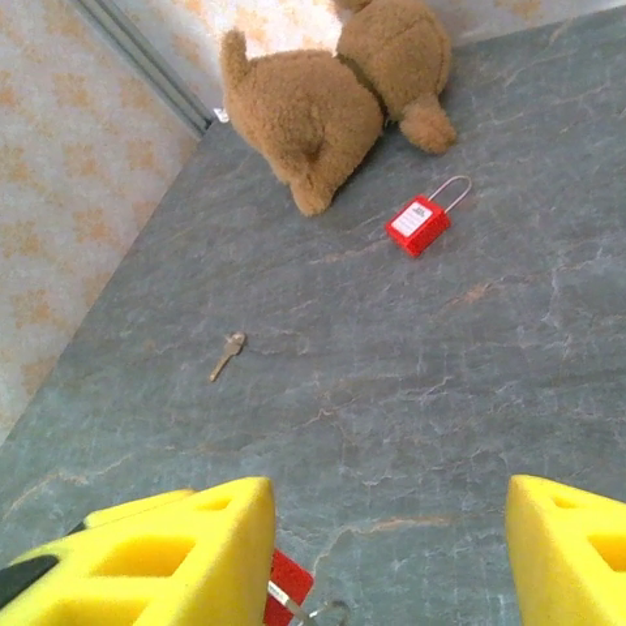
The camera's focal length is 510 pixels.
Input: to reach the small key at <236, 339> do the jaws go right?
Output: Nope.
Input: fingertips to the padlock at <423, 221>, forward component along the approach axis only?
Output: 14 inches.
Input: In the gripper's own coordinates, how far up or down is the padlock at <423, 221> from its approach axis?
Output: The TCP, moving up or down in the gripper frame to center on the padlock at <423, 221>, needs to go 2 inches down.
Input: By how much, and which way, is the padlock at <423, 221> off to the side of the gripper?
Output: Right: 1 inch.
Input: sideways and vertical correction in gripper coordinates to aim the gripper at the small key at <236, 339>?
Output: Shift 6 inches to the left and 7 inches down.
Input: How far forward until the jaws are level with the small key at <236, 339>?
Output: 14 inches.
